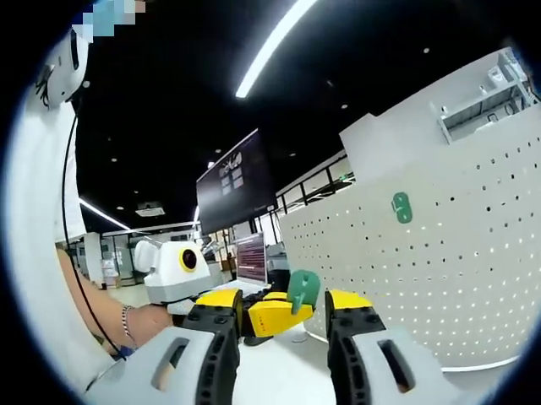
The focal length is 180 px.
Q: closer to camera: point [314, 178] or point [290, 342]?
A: point [290, 342]
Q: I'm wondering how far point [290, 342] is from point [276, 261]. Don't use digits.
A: two hundred seventy centimetres
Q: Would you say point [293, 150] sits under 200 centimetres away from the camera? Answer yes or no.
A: no
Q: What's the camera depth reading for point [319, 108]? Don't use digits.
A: two hundred forty-four centimetres
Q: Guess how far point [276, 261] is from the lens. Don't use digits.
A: three hundred five centimetres
